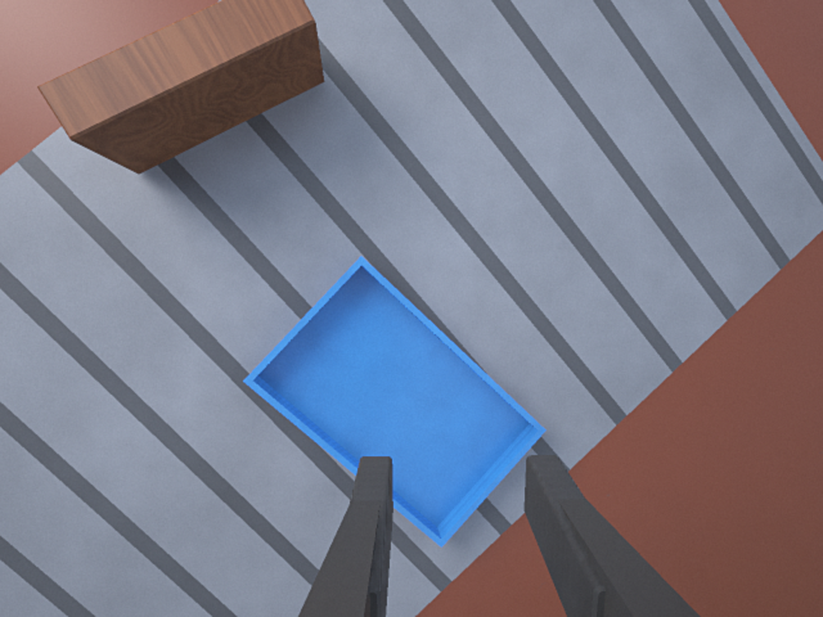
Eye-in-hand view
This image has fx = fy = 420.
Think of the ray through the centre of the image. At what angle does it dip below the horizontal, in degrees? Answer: 81
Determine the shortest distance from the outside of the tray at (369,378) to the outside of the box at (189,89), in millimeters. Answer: 79
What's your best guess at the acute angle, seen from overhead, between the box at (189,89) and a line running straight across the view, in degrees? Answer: 29
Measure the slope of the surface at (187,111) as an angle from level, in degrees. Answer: 90
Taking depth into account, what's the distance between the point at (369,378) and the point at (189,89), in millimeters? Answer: 139
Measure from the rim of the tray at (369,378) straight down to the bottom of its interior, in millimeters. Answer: 10
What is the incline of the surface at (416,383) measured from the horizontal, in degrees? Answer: 0
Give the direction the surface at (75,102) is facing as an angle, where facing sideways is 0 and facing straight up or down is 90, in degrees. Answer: 90
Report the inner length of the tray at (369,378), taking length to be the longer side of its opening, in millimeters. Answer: 119
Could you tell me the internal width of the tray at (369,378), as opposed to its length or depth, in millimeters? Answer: 71
